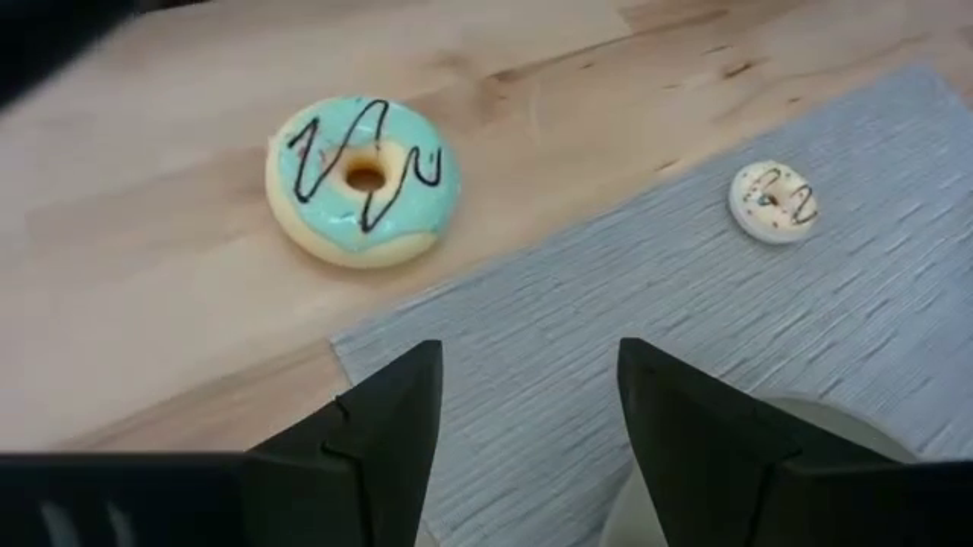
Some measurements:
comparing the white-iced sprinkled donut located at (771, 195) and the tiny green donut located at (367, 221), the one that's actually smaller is the white-iced sprinkled donut.
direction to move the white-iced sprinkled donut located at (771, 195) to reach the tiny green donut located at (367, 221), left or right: left
